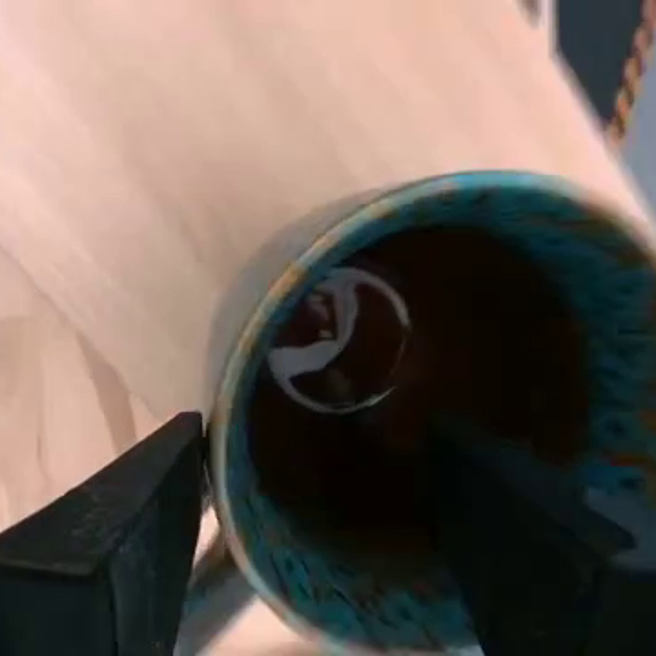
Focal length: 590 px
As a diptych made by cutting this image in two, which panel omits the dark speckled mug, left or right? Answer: Left
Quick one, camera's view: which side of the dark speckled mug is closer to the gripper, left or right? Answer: Left
